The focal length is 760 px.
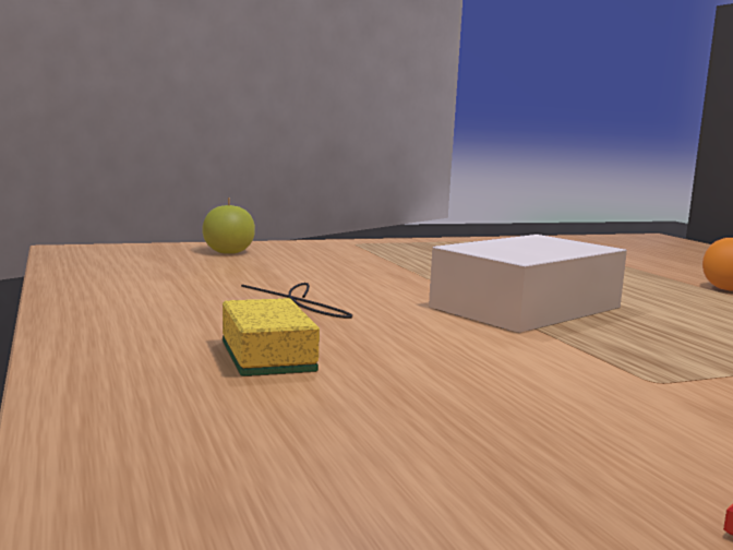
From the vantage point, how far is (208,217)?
0.96m

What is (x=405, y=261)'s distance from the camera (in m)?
0.99

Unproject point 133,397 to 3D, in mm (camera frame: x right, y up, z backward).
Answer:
(-148, -78, -482)

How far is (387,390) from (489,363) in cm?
10.4

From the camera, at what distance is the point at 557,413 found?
0.49 meters

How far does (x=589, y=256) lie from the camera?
727 mm

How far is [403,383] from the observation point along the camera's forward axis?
533 millimetres

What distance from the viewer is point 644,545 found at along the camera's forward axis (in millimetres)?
342

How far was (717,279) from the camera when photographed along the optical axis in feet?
2.89

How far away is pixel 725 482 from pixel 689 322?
36.0 centimetres

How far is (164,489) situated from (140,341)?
25.1cm

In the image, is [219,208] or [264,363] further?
[219,208]

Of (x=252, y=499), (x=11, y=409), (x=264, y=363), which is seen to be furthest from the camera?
(x=264, y=363)

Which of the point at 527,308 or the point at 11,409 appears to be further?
the point at 527,308

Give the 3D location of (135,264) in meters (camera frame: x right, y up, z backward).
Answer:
(-0.271, 0.012, -0.891)

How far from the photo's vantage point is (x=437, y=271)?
0.73 metres

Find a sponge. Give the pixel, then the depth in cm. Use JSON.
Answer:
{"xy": [269, 337], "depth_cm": 53.0}

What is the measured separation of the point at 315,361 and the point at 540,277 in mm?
240

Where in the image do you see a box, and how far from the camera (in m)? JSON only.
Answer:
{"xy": [526, 281], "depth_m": 0.665}
